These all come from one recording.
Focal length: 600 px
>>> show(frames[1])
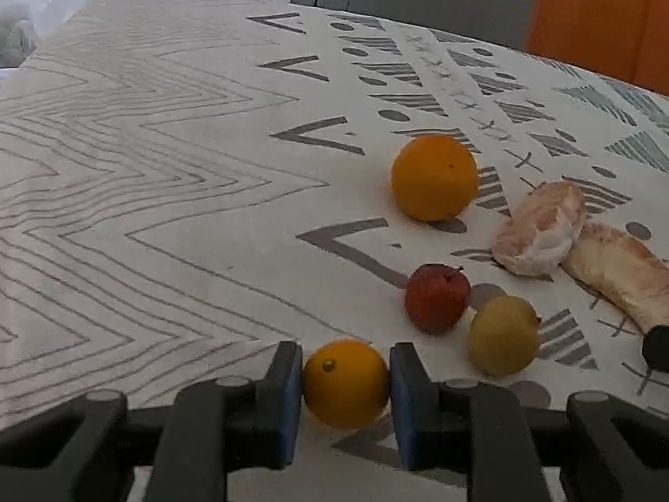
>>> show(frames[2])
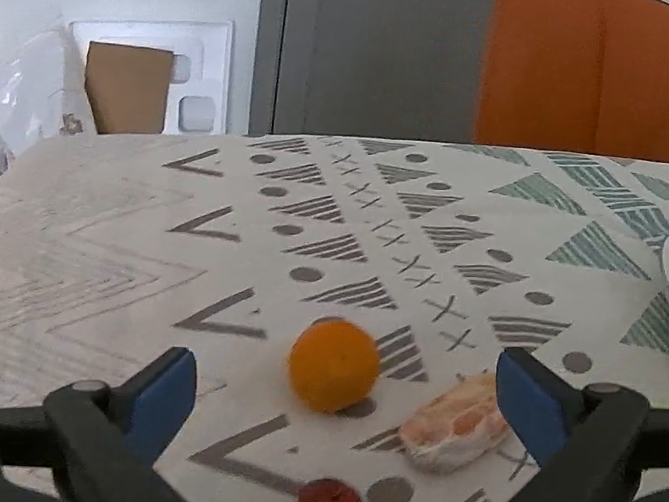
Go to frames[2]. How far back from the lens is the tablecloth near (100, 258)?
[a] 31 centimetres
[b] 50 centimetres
a
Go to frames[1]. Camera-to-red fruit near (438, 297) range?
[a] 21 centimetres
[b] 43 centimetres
a
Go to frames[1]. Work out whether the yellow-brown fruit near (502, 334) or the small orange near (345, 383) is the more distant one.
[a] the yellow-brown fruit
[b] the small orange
a
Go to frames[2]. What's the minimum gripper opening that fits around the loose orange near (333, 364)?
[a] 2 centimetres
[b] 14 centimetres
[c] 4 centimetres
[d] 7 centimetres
c
